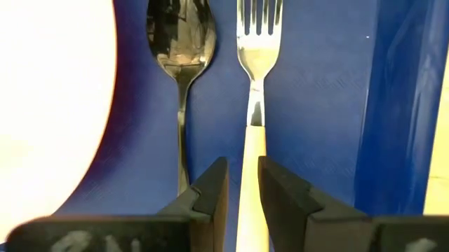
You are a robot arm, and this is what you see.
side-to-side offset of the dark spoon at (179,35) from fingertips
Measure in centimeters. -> left by 3.5
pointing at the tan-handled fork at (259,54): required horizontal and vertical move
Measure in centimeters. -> right by 0.8, up by 4.9
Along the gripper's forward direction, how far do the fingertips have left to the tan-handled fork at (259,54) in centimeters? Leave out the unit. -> 3.0
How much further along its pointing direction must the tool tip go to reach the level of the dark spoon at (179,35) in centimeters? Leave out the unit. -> 3.4
